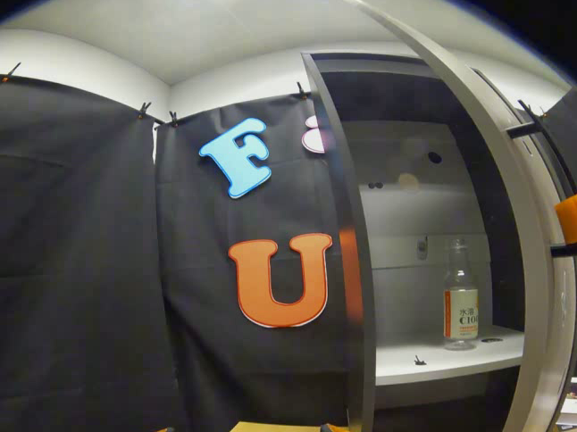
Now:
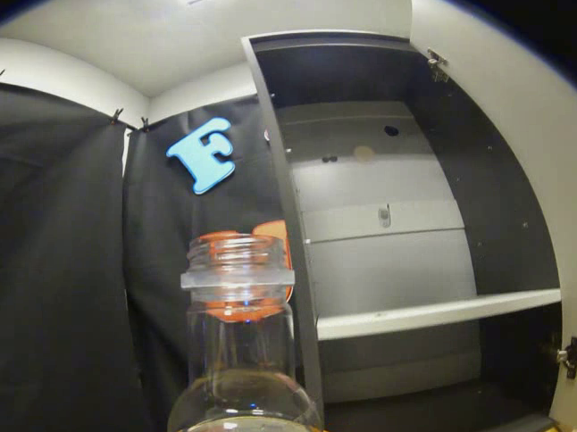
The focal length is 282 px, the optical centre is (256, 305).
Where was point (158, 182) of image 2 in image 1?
[191, 182]
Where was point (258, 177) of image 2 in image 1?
[295, 184]
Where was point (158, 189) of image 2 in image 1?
[191, 190]
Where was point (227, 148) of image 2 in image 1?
[263, 152]
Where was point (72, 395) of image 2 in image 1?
[112, 396]
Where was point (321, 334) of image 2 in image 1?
[377, 378]
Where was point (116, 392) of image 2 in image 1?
[153, 391]
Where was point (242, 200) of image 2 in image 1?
[279, 208]
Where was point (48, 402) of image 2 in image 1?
[88, 404]
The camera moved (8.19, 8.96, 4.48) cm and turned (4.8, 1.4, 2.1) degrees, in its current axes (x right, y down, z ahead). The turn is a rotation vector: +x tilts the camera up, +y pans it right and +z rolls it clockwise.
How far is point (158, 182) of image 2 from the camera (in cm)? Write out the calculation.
In image 1: (191, 182)
Lens distortion: too large to triangulate
Depth by eye ≈ 85.7 cm
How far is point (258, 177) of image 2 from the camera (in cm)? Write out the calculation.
In image 1: (295, 184)
Lens distortion: too large to triangulate
Depth by eye ≈ 77.9 cm
